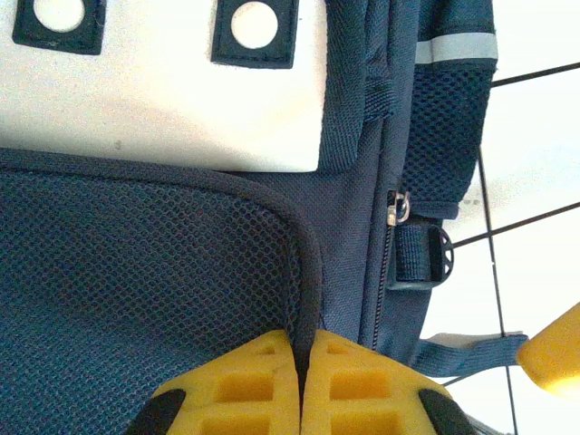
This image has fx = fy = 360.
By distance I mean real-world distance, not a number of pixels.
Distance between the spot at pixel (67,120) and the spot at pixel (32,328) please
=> about 65mm
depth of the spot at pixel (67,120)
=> about 112mm
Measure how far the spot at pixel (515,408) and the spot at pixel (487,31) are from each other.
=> about 277mm
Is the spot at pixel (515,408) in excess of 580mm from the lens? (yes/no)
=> no
